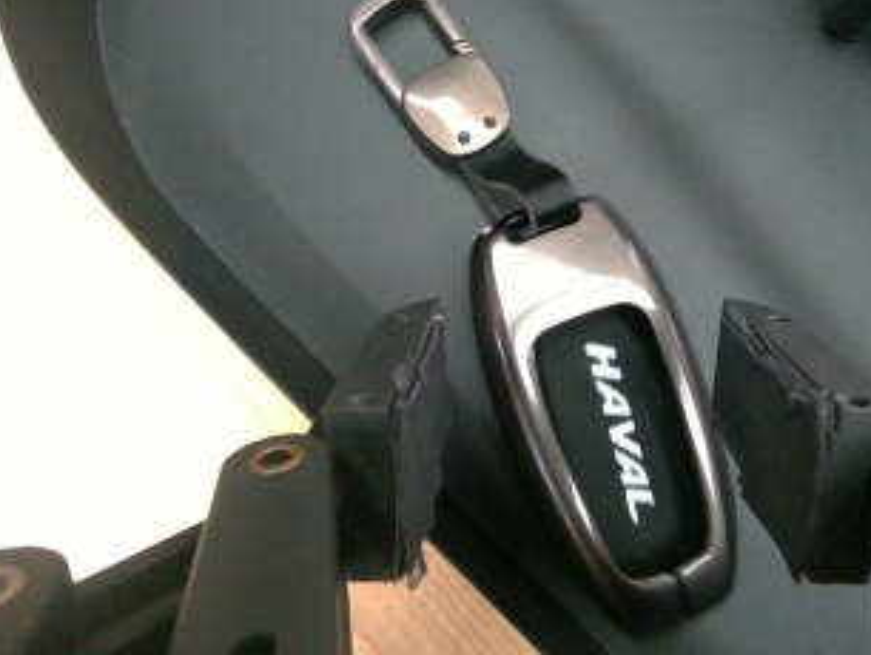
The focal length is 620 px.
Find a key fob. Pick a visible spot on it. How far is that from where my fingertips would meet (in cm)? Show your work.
Where the fingertips would meet: pixel (577, 348), depth ~ 11.2 cm
Key fob: pixel (593, 380), depth ~ 10.7 cm
Forward = object depth - fingertip depth = 10.7 - 11.2 = -0.5 cm
Right of the fingertips ~ 0.2 cm
Down from the fingertips ~ 0.5 cm
Total distance = sqrt(forward**2 + right**2 + down**2) = sqrt((-0.5)**2 + 0.2**2 + 0.5**2) = 0.7 cm
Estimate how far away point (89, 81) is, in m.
0.136
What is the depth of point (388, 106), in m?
0.142
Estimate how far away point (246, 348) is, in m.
0.133
